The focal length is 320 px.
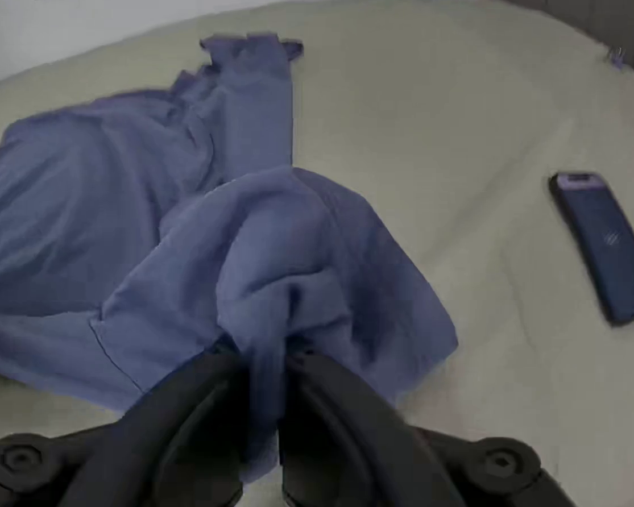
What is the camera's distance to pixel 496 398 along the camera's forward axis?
0.541 feet

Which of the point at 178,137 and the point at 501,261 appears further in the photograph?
the point at 178,137

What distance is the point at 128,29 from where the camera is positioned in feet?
2.523

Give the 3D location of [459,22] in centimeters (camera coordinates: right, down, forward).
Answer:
(31.5, -44.9, 50.9)

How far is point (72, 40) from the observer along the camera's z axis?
742 millimetres

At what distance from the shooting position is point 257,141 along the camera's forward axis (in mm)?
289

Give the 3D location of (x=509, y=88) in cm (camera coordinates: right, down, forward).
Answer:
(26.1, -19.7, 33.8)

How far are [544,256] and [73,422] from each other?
1.158 feet

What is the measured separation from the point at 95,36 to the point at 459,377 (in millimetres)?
1309

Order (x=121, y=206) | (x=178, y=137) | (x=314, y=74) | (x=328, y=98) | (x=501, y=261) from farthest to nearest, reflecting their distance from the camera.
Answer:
(x=314, y=74) → (x=328, y=98) → (x=178, y=137) → (x=121, y=206) → (x=501, y=261)

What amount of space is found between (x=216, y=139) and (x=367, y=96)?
180 millimetres

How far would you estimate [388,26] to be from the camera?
50.4 centimetres

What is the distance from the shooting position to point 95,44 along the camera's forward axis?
2.556ft

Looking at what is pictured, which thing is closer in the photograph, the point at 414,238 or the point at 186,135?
the point at 414,238

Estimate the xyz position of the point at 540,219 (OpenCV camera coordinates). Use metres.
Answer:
(0.188, -0.019, 0.232)

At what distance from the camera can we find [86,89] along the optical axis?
1.499ft

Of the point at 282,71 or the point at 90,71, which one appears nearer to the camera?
the point at 282,71

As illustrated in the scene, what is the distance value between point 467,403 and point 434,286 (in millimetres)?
79

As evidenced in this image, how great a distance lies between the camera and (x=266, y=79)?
351mm

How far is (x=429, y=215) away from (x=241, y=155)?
17.2cm

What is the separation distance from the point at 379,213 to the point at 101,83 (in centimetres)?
58.9

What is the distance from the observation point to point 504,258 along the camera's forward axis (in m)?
0.216

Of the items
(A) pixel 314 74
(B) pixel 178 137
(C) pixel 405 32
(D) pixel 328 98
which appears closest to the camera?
(B) pixel 178 137
